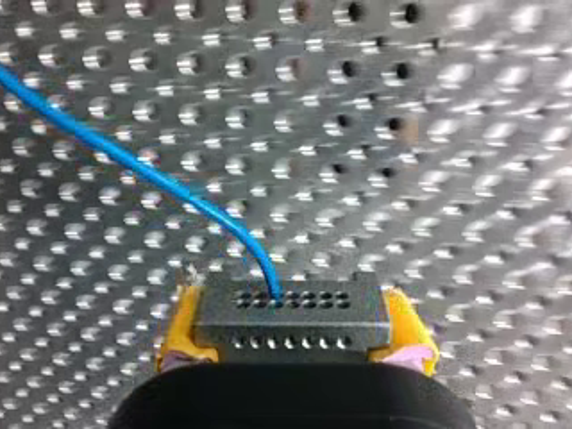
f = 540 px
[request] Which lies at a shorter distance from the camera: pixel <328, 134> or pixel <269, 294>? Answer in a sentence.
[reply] Comparing pixel <328, 134> and pixel <269, 294>, the smaller distance from the camera belongs to pixel <269, 294>.
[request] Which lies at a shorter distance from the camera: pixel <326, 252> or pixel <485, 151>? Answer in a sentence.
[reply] Comparing pixel <326, 252> and pixel <485, 151>, the smaller distance from the camera belongs to pixel <485, 151>.
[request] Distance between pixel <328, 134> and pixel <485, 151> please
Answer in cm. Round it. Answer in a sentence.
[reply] The actual distance between pixel <328, 134> and pixel <485, 151> is close to 6 cm.
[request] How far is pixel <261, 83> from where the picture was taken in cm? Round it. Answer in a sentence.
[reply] Pixel <261, 83> is at a depth of 21 cm.
